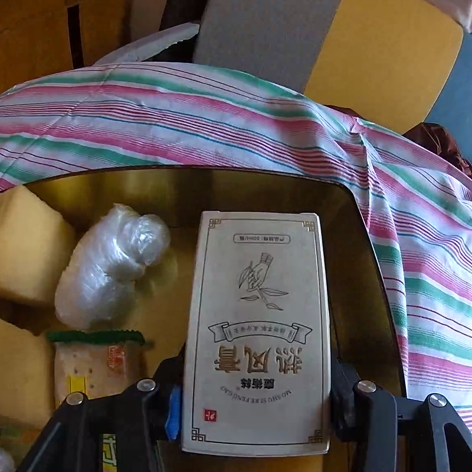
Question: Does the box near (x=256, y=392) surpass 1 inch in width? True or false?
Answer: True.

Question: Quick one: depth of the box near (x=256, y=392)? [inches]
Answer: 3.1 inches.

